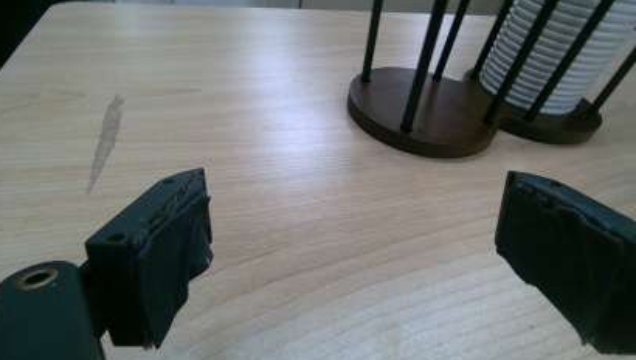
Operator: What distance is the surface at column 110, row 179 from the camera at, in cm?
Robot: I'd estimate 16.5 cm.
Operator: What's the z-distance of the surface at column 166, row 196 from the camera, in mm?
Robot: Looks like 78 mm.
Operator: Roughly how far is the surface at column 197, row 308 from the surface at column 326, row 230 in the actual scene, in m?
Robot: 0.064 m
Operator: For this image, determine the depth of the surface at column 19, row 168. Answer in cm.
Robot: Looks like 16.2 cm.
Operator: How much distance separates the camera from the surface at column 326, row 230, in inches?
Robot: About 6.2 in.
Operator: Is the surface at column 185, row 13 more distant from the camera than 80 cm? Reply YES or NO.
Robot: NO
